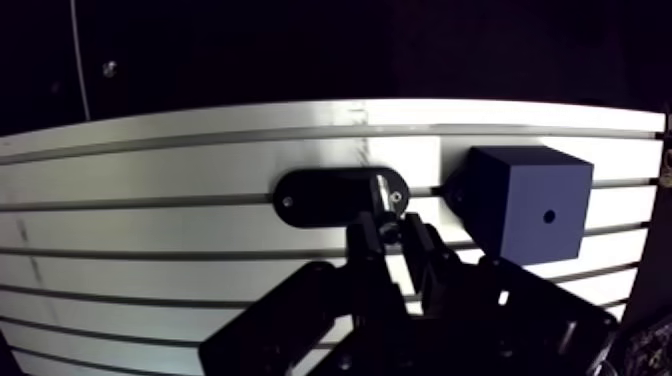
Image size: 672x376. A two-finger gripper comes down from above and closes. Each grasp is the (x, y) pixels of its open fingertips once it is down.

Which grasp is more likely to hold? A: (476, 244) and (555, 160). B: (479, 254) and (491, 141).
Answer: B

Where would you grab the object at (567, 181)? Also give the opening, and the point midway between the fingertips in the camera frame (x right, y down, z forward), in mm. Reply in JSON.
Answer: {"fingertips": [[509, 256], [523, 143]], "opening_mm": 90, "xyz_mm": [147, 8, 261]}

